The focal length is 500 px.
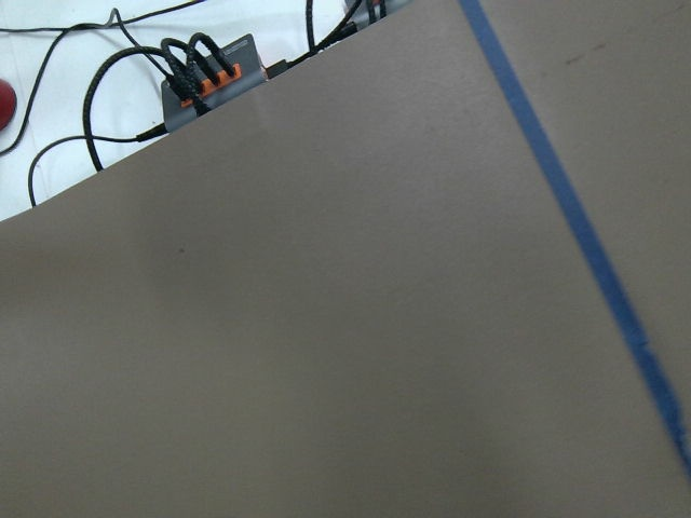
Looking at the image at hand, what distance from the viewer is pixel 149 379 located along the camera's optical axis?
30.2 cm

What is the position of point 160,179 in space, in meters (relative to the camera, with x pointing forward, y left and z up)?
(0.323, 0.121, 0.050)

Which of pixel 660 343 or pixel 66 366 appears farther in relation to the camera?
pixel 66 366

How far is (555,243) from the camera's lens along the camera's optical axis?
256 millimetres

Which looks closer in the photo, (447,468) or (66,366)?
(447,468)

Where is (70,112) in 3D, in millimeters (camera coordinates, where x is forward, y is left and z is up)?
(480, 266, 140)

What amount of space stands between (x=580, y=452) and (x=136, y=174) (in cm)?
30.4

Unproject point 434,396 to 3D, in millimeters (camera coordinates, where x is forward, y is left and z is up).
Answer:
(259, -45, -72)

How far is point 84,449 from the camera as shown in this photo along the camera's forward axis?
304mm

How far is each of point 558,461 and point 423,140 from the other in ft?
0.59

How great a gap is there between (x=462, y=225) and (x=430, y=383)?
8.6 centimetres

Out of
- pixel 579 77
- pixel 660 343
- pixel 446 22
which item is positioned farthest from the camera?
pixel 446 22

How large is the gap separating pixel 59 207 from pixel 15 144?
0.714 ft

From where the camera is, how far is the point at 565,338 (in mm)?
248

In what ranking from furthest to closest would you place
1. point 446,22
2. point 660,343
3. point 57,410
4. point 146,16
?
point 146,16 > point 57,410 > point 446,22 > point 660,343

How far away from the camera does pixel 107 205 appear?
330mm

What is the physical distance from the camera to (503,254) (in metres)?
0.26

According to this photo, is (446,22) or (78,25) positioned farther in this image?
(78,25)

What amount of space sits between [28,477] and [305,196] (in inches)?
9.73

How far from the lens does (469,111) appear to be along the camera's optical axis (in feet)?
0.91

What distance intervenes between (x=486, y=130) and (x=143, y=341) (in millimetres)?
238

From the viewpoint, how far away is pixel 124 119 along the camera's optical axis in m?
0.46

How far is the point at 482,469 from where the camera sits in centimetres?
24.8
